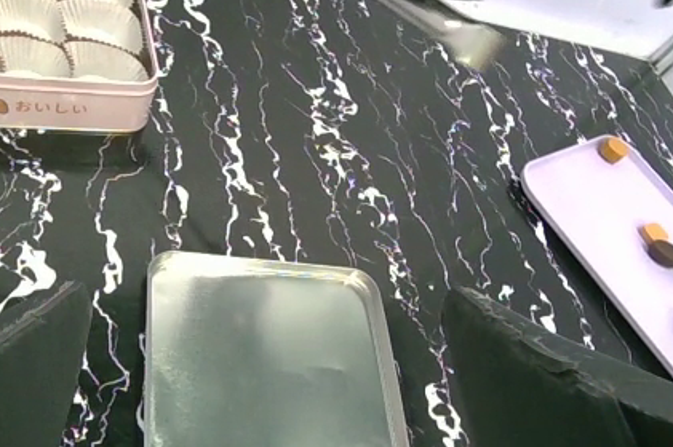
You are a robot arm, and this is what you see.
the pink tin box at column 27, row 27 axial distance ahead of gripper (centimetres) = 36.9
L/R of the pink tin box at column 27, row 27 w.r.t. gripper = left
